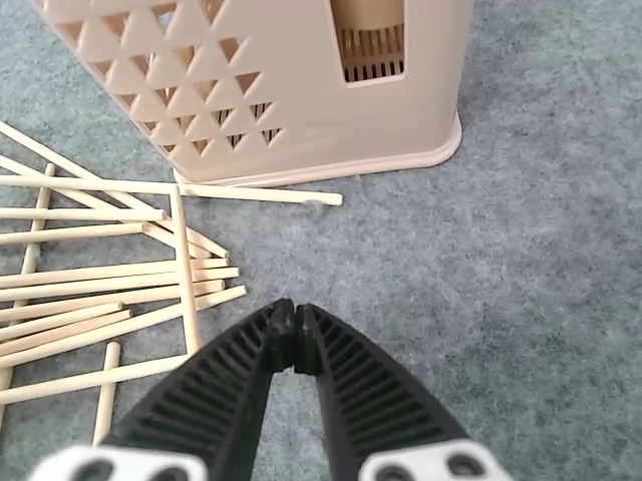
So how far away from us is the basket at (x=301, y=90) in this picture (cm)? 17.1 centimeters
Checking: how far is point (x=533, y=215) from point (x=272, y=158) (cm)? 11.8 centimeters
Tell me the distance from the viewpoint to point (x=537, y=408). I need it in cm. 16.2 centimeters
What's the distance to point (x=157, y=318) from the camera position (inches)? 7.8 inches
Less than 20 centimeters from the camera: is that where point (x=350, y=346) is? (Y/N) Y
